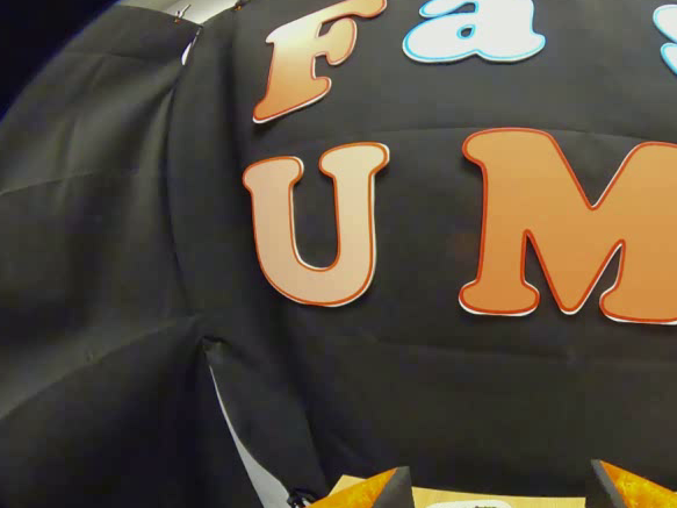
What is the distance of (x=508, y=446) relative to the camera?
488mm

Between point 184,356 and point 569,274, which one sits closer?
point 569,274

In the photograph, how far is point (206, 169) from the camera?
0.782 m

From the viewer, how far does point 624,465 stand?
380mm

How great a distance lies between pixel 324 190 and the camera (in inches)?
24.16

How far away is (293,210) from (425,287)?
282mm

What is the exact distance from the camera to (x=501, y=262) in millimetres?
467

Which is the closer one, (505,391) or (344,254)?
(505,391)

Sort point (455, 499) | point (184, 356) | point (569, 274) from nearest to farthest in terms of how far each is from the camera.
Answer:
point (569, 274) < point (455, 499) < point (184, 356)

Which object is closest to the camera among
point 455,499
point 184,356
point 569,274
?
point 569,274

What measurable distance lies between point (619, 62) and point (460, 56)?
24.0 centimetres

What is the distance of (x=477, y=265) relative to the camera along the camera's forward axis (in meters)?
0.487

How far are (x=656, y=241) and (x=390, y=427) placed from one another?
1.891 feet

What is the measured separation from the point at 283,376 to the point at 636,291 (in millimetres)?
735

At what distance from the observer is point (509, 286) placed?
465 mm

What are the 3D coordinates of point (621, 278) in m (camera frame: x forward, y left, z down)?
(0.386, -0.370, 0.024)

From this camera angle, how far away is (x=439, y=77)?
50.5cm

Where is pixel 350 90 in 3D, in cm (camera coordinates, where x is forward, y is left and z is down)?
(58.2, 0.9, -31.2)

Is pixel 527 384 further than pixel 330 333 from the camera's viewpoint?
No

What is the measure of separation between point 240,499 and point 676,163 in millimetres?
1239

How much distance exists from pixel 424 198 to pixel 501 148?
13.4 centimetres

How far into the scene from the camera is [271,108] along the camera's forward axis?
67.1 cm

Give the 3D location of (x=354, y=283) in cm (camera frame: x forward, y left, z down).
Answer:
(59.9, -2.6, 5.3)
